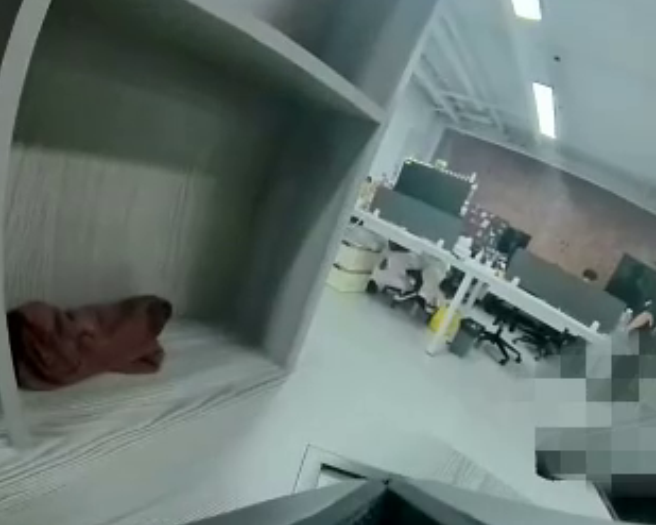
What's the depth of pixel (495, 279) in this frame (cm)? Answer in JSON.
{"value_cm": 196.3}
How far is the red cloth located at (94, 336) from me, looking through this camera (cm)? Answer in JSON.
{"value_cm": 24.3}
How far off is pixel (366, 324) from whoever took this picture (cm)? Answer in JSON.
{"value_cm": 245.5}
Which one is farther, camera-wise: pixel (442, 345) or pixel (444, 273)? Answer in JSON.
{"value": "pixel (444, 273)"}
